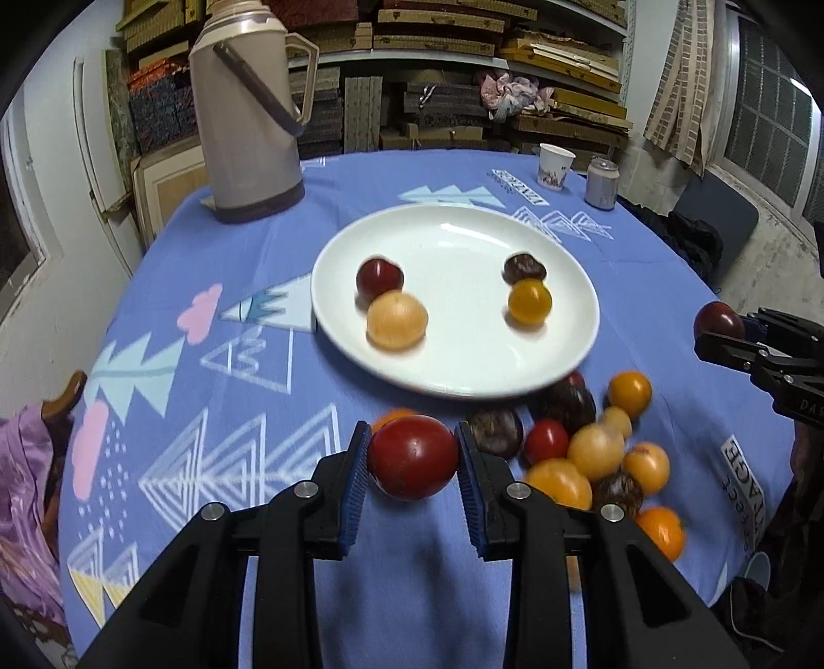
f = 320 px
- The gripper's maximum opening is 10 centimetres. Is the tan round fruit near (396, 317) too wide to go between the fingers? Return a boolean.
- false
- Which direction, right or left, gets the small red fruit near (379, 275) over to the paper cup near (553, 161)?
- right
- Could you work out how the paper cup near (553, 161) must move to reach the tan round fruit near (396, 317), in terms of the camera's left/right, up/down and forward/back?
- left 27.6 centimetres, down 33.1 centimetres, back 24.9 centimetres
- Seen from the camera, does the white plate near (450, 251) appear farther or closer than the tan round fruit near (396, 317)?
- farther
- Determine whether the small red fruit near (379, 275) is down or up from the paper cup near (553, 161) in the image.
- down
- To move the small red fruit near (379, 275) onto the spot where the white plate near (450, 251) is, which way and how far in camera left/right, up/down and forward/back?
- right 6.8 centimetres, up 4.7 centimetres, forward 8.6 centimetres
